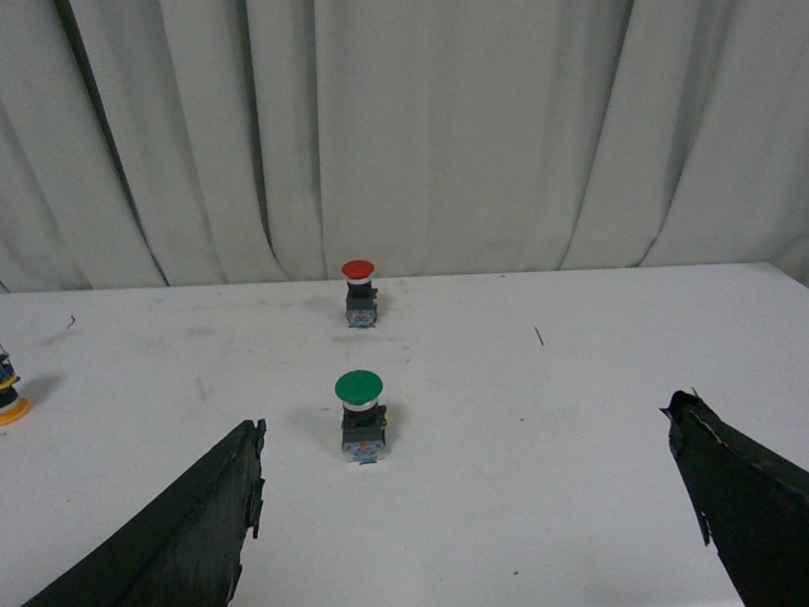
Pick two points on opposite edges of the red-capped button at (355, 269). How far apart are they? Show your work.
Real size ≈ 3.5 cm
Endpoints: (343, 271), (373, 267)
Apparent size = sqrt((373 - 343)^2 + (271 - 267)^2) = 30 px
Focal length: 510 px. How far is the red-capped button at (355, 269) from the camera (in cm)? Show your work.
Depth = focal length * real size / apparent size = 510 * 3.5 / 30 = 59.5 cm
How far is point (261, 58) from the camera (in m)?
0.527
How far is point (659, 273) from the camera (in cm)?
70.6
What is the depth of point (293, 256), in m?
0.683
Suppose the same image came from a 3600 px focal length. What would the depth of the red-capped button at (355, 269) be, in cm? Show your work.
Depth = focal length * real size / apparent size = 3600 * 3.5 / 30 = 420.0 cm
